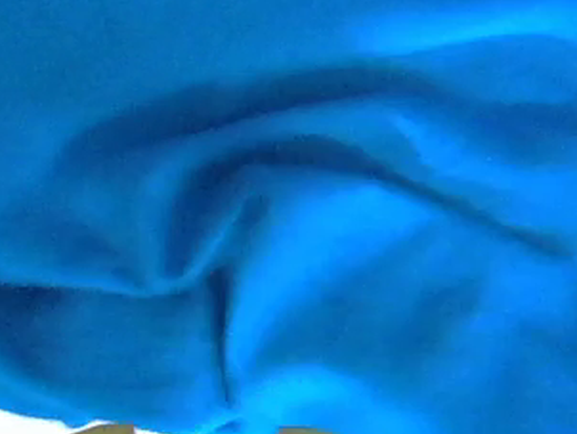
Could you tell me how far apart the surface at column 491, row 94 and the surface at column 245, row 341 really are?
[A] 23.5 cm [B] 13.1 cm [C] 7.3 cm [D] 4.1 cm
C
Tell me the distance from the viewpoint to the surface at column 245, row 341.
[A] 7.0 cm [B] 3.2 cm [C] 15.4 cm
C
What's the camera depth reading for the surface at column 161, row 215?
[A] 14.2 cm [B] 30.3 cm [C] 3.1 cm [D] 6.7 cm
A
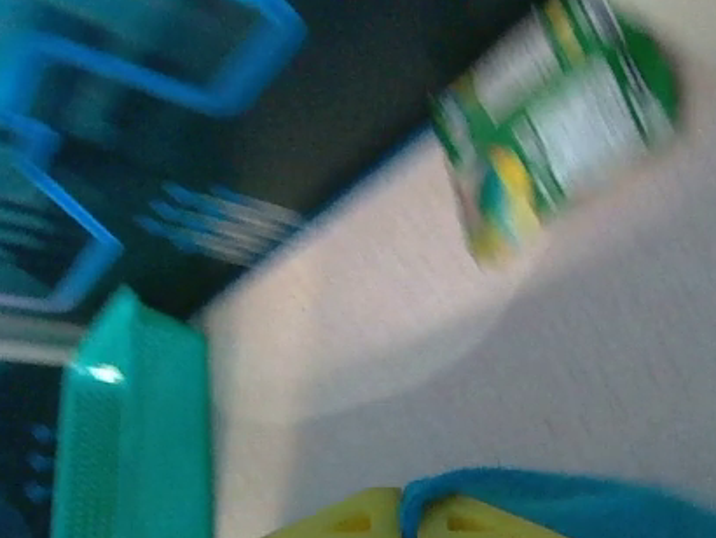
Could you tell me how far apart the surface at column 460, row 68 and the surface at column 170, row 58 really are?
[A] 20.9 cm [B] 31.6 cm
A
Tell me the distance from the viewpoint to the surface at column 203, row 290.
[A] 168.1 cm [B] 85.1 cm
B
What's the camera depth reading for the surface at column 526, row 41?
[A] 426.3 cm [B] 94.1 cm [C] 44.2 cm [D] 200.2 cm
C
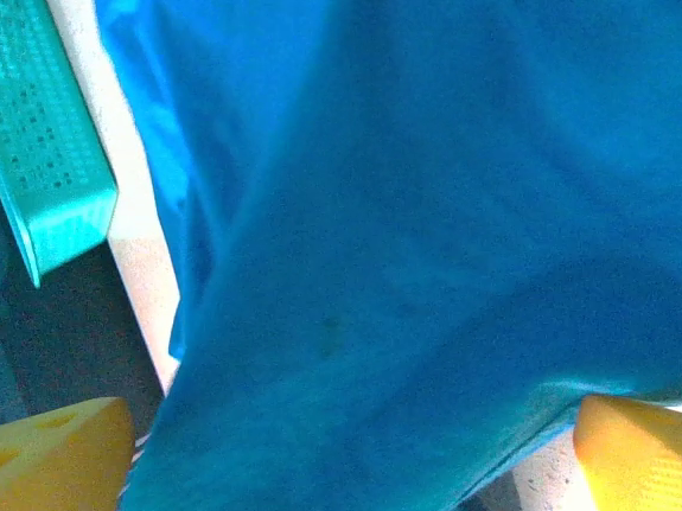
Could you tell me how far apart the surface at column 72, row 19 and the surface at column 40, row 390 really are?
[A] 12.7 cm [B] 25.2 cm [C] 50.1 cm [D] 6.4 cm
C
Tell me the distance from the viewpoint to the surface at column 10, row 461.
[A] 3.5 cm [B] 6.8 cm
B
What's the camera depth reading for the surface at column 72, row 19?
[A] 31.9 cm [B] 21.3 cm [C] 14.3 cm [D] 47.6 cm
D
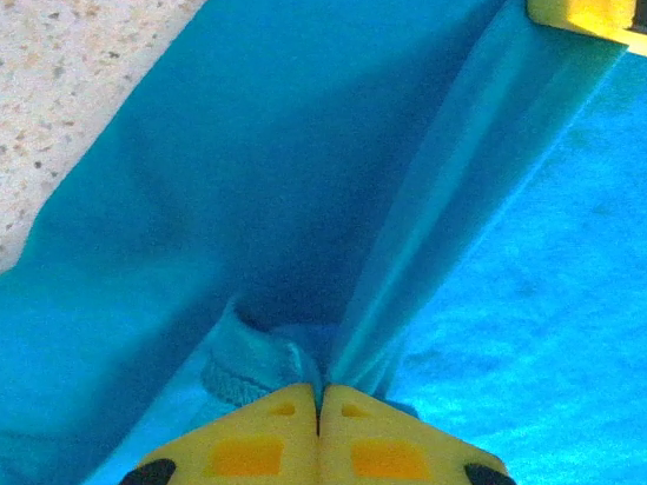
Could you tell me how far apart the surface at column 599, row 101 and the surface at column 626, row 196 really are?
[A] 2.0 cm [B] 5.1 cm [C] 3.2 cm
C
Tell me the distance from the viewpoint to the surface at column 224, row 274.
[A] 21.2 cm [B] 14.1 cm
B
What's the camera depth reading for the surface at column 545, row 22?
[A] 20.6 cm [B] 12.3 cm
B
